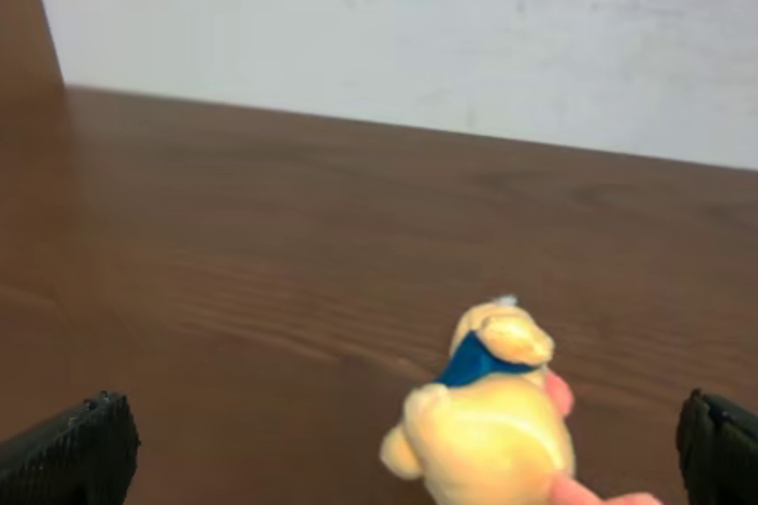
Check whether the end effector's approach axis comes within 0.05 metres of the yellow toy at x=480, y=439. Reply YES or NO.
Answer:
NO
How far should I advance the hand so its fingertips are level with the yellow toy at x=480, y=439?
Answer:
9 centimetres
